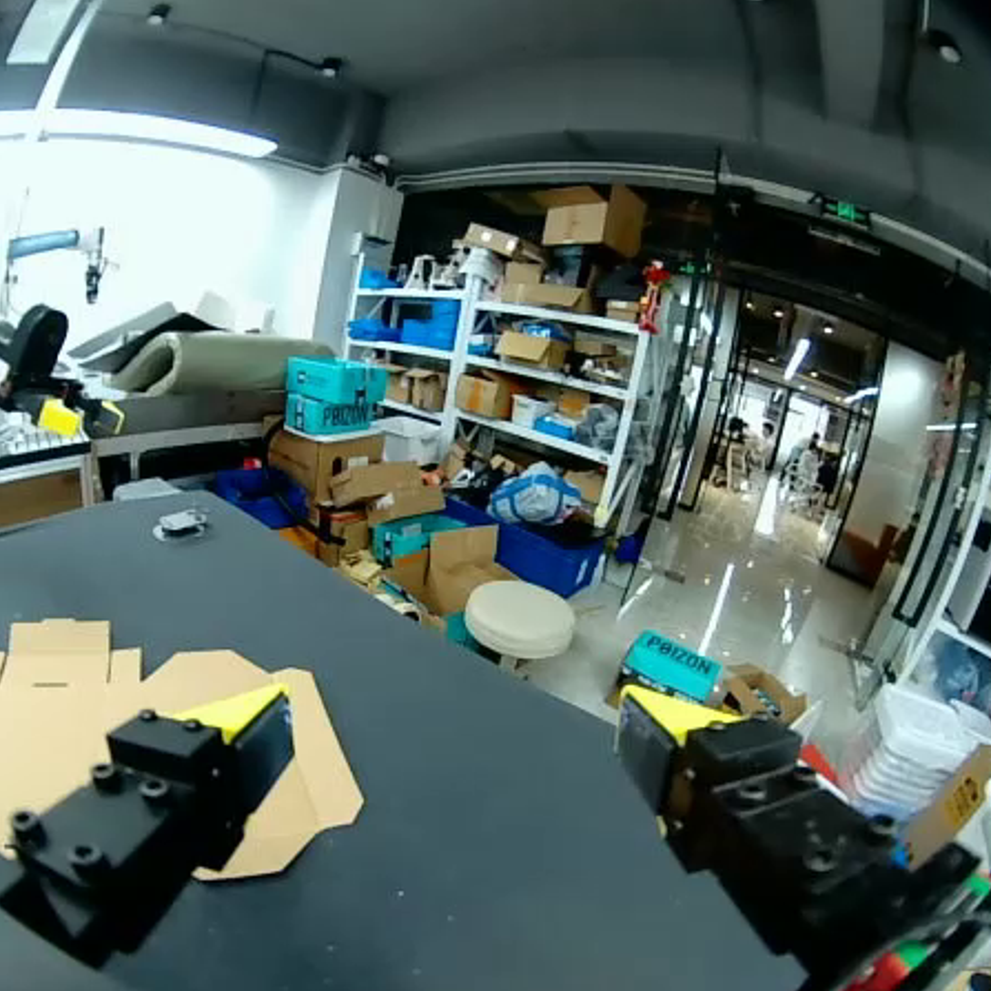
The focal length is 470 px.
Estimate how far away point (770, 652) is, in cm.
208.1
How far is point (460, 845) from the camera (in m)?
0.295
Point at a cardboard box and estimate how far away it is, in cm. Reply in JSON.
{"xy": [311, 462], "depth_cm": 201.2}
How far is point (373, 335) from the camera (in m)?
3.362
